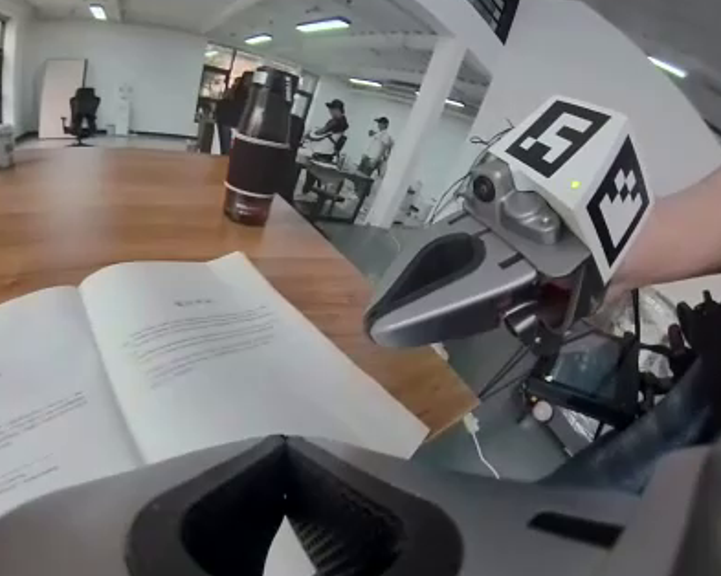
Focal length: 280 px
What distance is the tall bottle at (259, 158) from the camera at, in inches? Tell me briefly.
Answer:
Close to 15.2 in.
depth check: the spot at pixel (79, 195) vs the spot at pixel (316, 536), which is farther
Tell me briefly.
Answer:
The spot at pixel (79, 195).
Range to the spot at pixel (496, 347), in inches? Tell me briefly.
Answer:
Roughly 90.0 in.
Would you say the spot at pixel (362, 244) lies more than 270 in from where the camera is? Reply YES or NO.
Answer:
NO
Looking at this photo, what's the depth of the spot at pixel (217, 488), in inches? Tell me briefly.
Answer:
The depth is 2.1 in.
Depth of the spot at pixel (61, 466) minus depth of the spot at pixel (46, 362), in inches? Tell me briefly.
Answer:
Around -1.2 in, I think.
